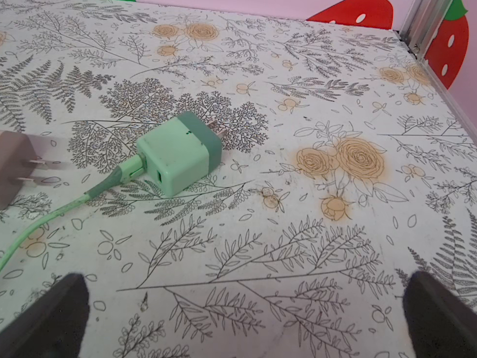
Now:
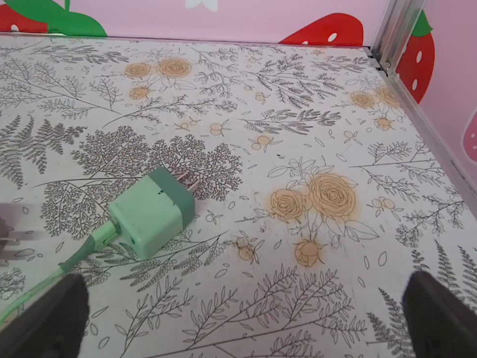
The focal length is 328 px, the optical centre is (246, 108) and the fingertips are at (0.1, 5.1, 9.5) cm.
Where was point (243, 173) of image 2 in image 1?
[269, 130]
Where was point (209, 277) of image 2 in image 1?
[233, 220]
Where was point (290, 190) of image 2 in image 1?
[317, 150]
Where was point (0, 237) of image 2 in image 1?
[30, 159]
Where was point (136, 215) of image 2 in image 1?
[164, 150]
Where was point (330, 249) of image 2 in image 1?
[357, 206]
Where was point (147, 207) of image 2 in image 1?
[174, 144]
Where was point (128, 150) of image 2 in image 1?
[154, 100]
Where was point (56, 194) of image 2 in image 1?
[84, 131]
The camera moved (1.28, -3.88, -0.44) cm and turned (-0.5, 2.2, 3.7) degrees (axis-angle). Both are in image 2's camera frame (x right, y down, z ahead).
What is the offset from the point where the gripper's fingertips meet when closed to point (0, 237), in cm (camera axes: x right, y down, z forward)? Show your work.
In image 1: (30, 159)
Lens distortion: small, but non-square pixels can throw off triangulation
Estimated depth ≈ 21.7 cm
Right of the camera ≈ -16.3 cm
Down from the camera ≈ 8.0 cm
From the fingertips = (right, down, depth) − fingertips = (-16.3, 8.0, 21.7) − (0.1, 5.1, 9.5) = (-16.4, 2.9, 12.2) cm
If I closed now, would that point be between the fingertips? no
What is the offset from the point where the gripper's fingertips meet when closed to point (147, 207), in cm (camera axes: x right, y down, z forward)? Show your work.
In image 1: (174, 144)
Lens distortion: small, but non-square pixels can throw off triangulation
Estimated depth ≈ 22.3 cm
Right of the camera ≈ -6.8 cm
Down from the camera ≈ 6.3 cm
From the fingertips = (right, down, depth) − fingertips = (-6.8, 6.3, 22.3) − (0.1, 5.1, 9.5) = (-6.9, 1.2, 12.8) cm
If I closed now, would that point be between the fingertips? no
